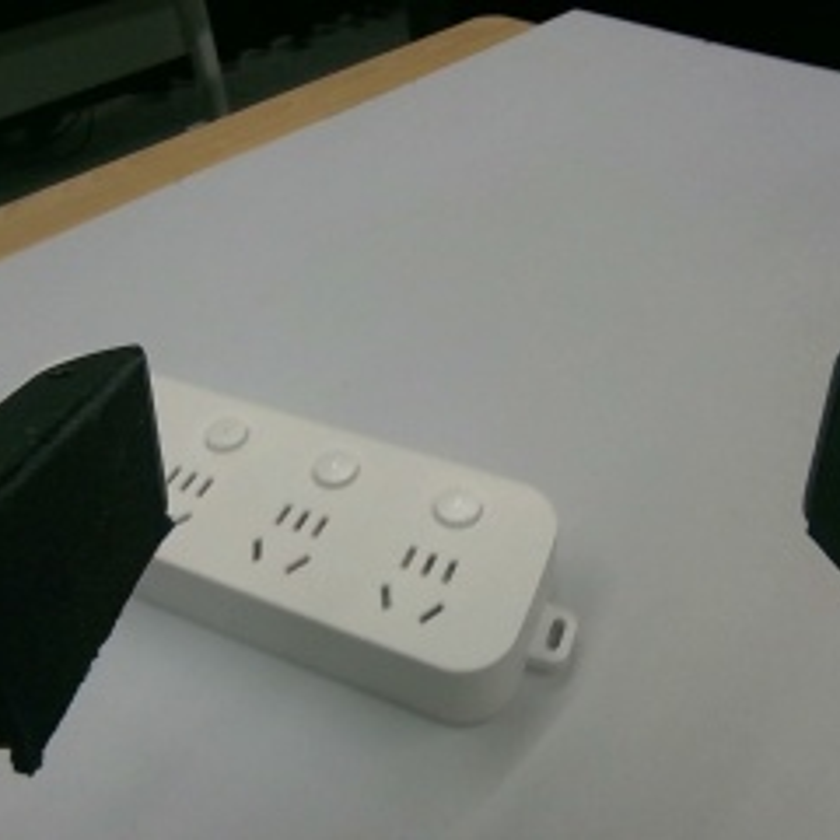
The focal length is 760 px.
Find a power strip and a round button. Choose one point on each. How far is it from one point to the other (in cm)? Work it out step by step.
Power strip: pixel (355, 551), depth ~ 22.4 cm
Round button: pixel (225, 435), depth ~ 25.7 cm
Gap across the image ~ 5.8 cm
Depth gap = 25.7 - 22.4 = 3.3 cm
Distance = sqrt(gap across the image**2 + depth gap**2) = sqrt(5.8**2 + 3.3**2) = 6.7 cm
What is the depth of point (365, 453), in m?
0.251
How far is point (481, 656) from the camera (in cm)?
19.9
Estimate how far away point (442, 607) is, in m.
0.210
